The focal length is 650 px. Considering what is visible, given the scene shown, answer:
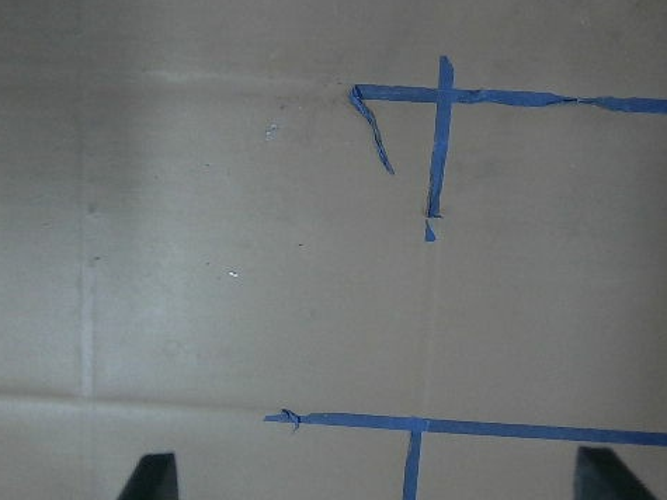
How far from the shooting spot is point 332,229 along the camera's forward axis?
0.466 m

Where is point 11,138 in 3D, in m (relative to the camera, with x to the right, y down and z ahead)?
(-0.228, -0.079, 0.458)

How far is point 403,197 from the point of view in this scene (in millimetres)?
461

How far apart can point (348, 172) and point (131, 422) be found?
250 mm

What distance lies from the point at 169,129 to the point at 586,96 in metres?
0.289

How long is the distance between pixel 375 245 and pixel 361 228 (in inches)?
0.62

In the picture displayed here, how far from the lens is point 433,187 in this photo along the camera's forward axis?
459 mm

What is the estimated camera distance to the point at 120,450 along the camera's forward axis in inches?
19.69

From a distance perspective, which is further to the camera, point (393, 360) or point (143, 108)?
point (393, 360)

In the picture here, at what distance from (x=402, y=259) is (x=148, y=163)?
0.193 metres

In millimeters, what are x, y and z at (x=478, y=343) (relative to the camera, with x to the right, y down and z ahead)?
(105, 68, 479)

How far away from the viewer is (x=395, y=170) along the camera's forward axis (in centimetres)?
45.8

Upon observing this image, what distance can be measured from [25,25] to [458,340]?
37.7 cm

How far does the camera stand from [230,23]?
44.1 centimetres

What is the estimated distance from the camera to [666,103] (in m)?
0.446

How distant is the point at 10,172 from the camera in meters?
0.462

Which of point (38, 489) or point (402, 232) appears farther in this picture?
point (38, 489)

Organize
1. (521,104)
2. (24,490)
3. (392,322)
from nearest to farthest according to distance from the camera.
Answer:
(521,104) < (392,322) < (24,490)

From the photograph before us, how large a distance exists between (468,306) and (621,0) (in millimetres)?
232

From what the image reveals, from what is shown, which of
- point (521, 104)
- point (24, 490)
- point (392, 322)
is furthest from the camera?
point (24, 490)

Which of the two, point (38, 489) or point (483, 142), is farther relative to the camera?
point (38, 489)

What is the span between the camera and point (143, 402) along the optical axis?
49.3 cm

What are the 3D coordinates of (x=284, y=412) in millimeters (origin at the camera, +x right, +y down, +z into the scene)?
(-37, 121, 492)
